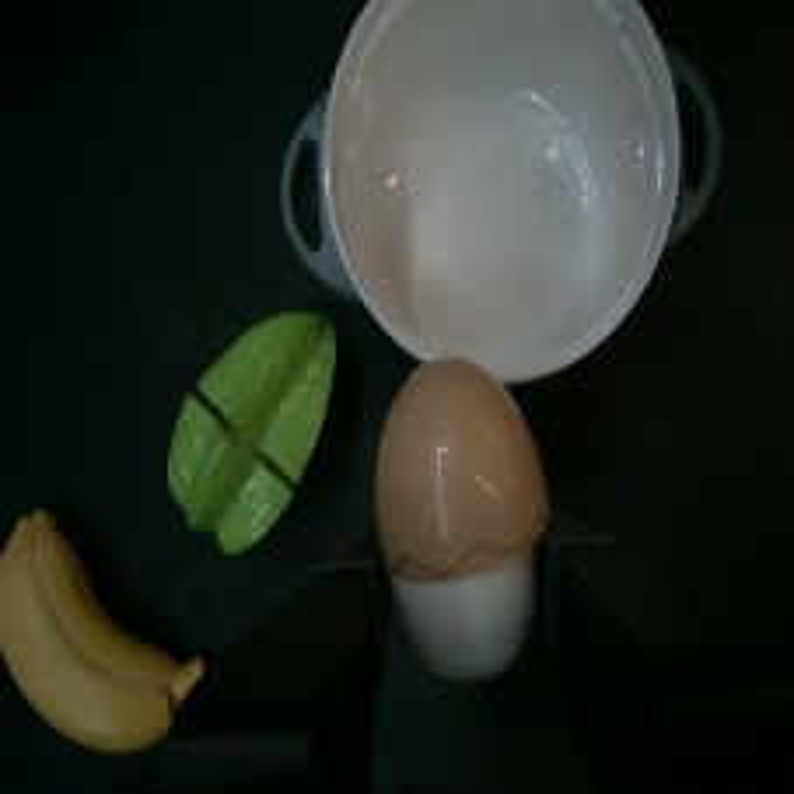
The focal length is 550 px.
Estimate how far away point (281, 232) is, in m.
0.24
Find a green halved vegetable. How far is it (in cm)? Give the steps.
Location: (253, 428)
Endpoints: (187, 395), (314, 453)
Apparent size = √((314 − 187)² + (453 − 395)²) = 140 px
Real size ≈ 5.1 cm
Depth = focal length × real size / apparent size = 550 × 5.1 / 140 = 20.0 cm
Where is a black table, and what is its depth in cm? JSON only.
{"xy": [788, 421], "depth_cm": 22.5}
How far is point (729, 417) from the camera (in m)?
0.23
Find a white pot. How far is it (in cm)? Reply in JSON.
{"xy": [508, 176], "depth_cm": 23.1}
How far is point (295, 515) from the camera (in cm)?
23.4
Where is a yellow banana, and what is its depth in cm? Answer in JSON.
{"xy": [85, 645], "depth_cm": 20.9}
